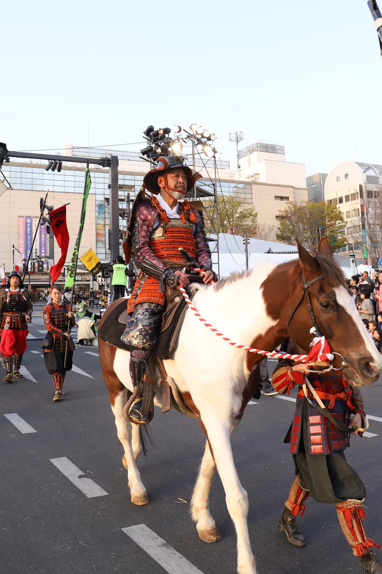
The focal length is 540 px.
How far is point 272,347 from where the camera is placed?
3453mm

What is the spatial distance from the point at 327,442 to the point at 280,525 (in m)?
1.01

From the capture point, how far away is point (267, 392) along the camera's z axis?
5.72m

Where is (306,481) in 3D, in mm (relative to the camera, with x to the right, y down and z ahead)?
(728, 1224, 3507)

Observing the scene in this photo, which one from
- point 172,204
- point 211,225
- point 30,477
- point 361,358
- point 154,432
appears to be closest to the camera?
point 361,358

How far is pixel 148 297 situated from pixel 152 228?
60 cm

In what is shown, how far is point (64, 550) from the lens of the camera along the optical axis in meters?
3.87

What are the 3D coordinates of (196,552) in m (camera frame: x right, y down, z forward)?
(0.03, 1.82, 3.83)

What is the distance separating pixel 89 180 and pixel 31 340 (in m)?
9.75

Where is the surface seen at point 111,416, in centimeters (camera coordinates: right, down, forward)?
(-120, 194, 822)

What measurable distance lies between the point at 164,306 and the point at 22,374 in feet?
32.0

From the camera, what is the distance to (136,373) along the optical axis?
4.30m

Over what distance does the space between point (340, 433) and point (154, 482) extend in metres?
2.40

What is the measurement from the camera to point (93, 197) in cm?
7817

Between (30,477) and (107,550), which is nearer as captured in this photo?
(107,550)

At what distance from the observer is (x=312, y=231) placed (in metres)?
52.7

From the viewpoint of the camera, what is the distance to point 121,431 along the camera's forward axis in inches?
205

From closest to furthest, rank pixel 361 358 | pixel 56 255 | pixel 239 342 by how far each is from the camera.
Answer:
pixel 361 358 → pixel 239 342 → pixel 56 255

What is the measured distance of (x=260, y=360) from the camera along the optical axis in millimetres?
3653

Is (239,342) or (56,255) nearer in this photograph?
(239,342)

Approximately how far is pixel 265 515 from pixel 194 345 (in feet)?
5.59

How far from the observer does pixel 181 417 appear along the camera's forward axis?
312 inches

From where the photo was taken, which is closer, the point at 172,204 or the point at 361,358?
the point at 361,358
